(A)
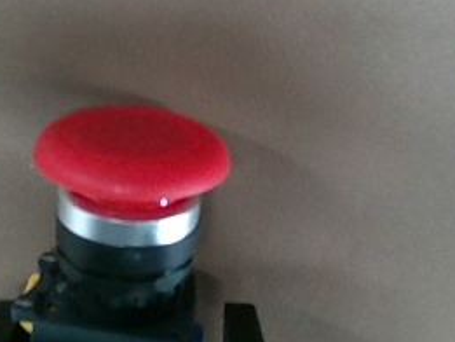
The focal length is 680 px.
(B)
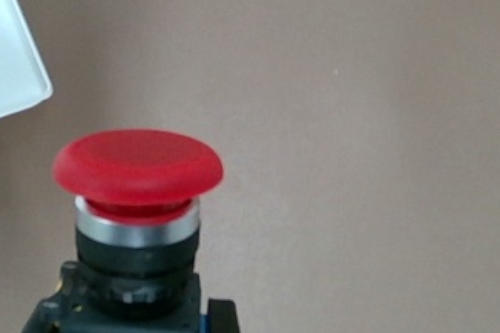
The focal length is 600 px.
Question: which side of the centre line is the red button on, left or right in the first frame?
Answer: Left.

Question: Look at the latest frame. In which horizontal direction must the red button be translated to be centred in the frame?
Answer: Right.

